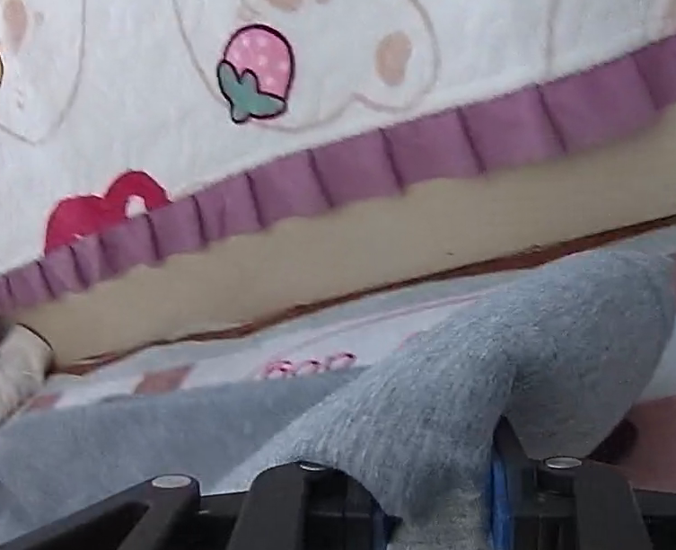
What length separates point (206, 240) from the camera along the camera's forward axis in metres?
0.554

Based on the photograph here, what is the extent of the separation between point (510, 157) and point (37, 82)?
1.344ft

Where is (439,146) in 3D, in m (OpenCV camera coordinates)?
(0.065, -0.084, 0.429)

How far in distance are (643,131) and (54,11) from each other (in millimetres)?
462

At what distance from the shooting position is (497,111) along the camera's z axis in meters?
0.392

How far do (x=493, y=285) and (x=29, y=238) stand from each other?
463mm

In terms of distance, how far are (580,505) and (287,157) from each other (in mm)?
423

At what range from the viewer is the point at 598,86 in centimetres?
35.8

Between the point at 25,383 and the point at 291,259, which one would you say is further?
the point at 25,383

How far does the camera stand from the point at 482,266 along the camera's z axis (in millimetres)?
474

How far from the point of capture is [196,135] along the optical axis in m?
0.502

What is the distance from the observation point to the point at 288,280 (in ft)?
1.800

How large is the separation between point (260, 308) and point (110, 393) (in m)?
0.172

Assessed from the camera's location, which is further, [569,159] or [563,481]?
[569,159]

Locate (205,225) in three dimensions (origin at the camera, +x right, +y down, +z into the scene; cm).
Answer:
(-11.0, -4.1, 54.6)

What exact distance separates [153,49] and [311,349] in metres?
0.254

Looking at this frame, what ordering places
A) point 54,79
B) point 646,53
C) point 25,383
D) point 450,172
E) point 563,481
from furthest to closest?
1. point 25,383
2. point 54,79
3. point 450,172
4. point 646,53
5. point 563,481

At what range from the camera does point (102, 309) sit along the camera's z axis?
657 mm

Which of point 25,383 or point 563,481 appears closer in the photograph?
point 563,481

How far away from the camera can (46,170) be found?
0.581 m

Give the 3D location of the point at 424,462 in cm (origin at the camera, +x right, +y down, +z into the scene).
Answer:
(1.3, 3.0, 10.5)

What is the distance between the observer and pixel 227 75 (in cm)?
46.5

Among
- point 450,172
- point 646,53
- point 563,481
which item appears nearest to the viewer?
point 563,481
